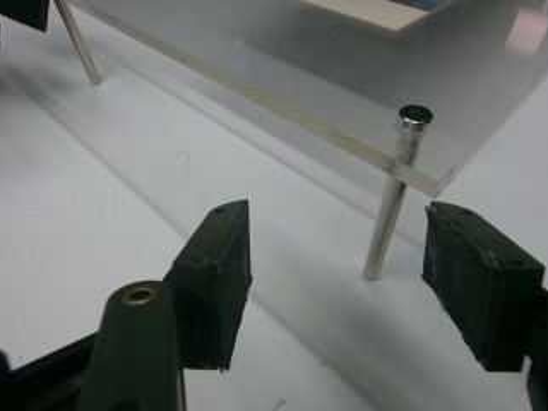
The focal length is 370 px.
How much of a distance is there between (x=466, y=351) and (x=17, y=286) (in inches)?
6.83

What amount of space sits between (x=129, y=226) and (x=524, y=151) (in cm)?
17.7

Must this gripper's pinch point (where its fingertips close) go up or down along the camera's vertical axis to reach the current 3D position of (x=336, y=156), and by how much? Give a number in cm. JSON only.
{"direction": "up", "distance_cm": 2.9}

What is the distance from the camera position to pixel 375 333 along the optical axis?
122 millimetres

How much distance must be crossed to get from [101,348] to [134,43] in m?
0.263

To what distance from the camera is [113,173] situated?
19.2cm

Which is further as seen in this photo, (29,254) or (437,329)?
(29,254)

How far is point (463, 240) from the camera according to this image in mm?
74

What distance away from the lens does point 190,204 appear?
0.561 ft

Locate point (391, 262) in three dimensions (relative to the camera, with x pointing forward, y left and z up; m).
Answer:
(0.136, -0.044, -0.021)

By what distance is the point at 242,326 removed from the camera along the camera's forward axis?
0.133m

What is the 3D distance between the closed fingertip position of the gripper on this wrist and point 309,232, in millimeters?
40

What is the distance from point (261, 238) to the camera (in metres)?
0.153

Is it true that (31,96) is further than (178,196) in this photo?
Yes

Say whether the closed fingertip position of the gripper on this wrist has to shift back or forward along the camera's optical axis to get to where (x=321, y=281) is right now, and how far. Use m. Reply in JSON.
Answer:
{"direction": "forward", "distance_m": 0.026}

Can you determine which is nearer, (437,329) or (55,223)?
(437,329)

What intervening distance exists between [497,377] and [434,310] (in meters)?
0.026

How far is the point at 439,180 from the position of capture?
74 mm

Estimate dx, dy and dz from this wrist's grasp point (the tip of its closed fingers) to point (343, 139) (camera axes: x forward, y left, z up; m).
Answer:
(-0.024, 0.002, 0.022)

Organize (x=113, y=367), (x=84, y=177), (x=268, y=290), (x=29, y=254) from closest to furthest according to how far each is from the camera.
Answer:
(x=113, y=367), (x=268, y=290), (x=29, y=254), (x=84, y=177)

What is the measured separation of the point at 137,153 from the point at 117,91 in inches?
2.46

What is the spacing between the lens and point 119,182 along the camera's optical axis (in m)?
0.188

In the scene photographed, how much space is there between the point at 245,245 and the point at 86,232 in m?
0.113

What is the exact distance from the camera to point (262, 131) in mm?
191

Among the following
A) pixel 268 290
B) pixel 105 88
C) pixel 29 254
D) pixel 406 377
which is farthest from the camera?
pixel 105 88

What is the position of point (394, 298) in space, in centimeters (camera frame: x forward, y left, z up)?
(12.8, -4.3, -3.3)

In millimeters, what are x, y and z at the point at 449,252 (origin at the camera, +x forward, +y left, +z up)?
(80, -39, -11)
